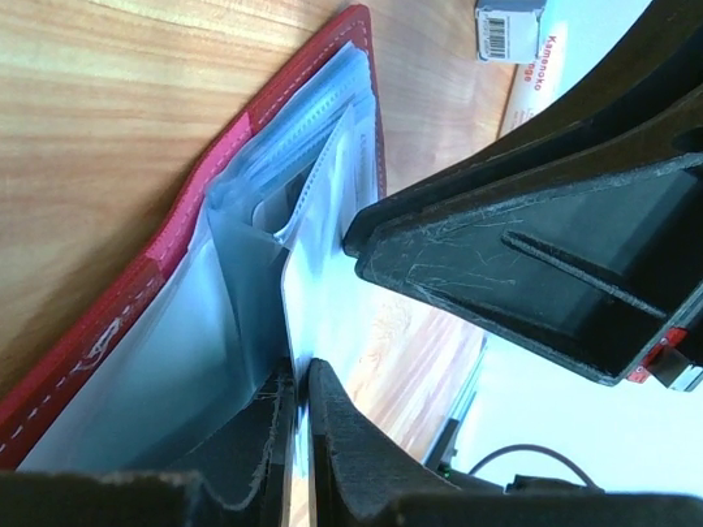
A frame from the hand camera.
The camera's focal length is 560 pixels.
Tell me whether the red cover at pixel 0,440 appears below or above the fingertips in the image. The red cover at pixel 0,440 appears below the fingertips in the image.
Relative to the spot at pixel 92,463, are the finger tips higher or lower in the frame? The finger tips are higher in the frame.
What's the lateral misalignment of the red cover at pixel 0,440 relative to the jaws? That's 42 mm left.
